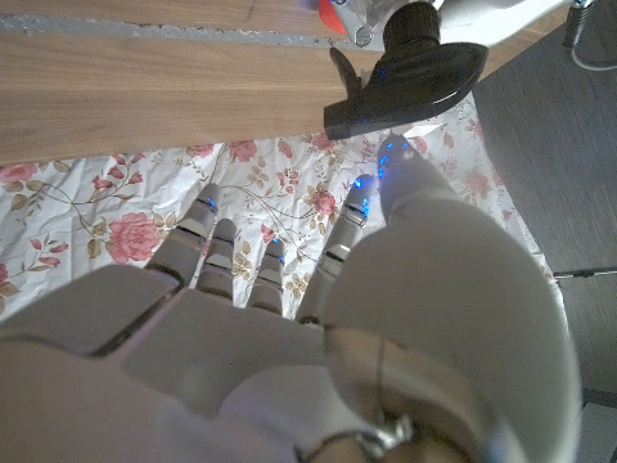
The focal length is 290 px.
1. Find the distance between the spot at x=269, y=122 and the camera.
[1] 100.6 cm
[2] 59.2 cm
2
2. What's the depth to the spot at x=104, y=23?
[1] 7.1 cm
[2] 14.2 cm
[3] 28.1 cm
3
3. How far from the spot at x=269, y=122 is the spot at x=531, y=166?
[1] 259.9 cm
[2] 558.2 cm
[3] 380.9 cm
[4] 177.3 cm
4
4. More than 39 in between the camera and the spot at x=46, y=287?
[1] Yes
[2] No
2
